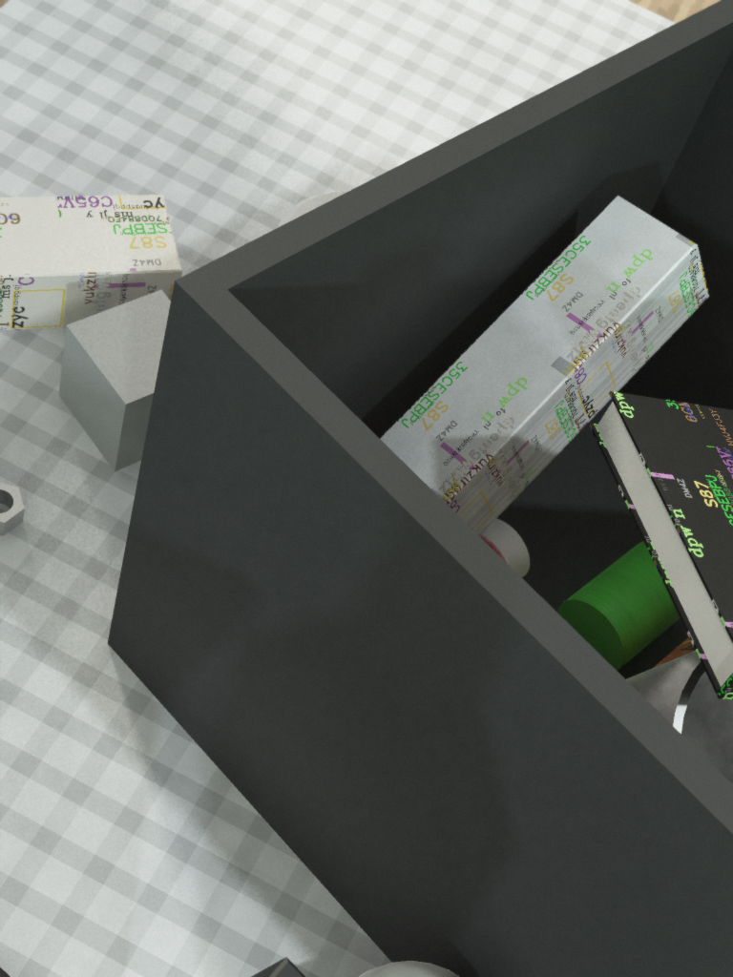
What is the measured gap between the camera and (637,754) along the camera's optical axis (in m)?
0.439

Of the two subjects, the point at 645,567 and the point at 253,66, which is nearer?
the point at 645,567

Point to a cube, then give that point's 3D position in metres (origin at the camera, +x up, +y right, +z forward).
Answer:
(115, 374), at (0.048, -0.107, 0.689)

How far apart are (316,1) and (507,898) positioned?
0.593 metres

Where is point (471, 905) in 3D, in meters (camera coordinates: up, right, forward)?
(-0.141, 0.036, 0.547)

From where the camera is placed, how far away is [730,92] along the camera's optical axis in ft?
2.202

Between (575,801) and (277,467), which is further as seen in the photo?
(277,467)

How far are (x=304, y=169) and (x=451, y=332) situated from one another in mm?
233

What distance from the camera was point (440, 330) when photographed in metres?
0.651

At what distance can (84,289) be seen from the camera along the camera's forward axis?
741 millimetres

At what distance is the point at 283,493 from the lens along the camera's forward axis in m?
0.508

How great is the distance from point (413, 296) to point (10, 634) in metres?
0.216

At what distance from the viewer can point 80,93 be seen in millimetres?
855

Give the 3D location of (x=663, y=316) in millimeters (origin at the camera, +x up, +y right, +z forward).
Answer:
(68, 117, 639)

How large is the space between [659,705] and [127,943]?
0.733 ft

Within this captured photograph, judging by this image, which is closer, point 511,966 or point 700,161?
point 511,966

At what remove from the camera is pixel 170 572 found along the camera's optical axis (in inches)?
23.37

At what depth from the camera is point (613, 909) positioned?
1.589 feet
